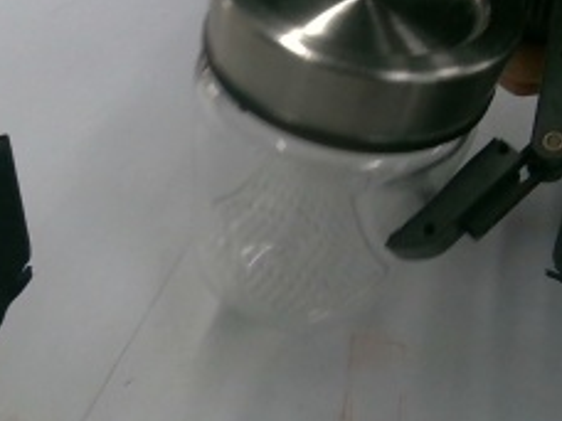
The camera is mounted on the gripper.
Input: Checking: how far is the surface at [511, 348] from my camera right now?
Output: 24.2 centimeters
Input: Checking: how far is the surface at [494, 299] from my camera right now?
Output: 25.6 centimeters
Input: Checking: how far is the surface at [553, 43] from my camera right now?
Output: 14.9 centimeters
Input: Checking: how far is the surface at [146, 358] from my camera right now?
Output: 22.2 centimeters
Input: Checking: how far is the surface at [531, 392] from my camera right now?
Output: 23.1 centimeters
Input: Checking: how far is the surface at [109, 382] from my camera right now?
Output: 21.5 centimeters
